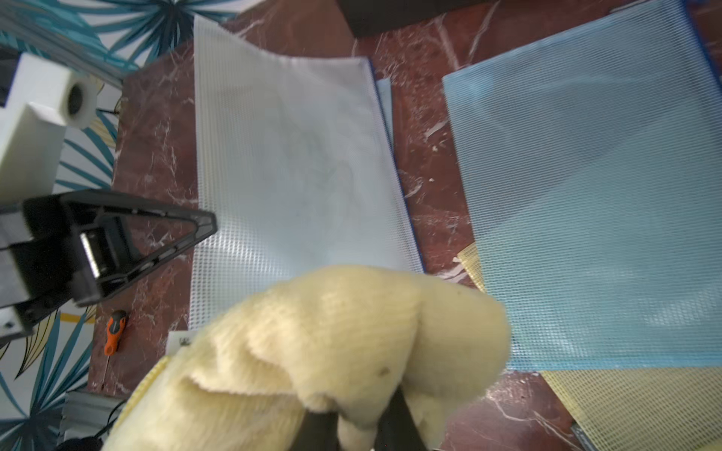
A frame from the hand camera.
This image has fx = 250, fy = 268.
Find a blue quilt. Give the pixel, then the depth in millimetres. not found
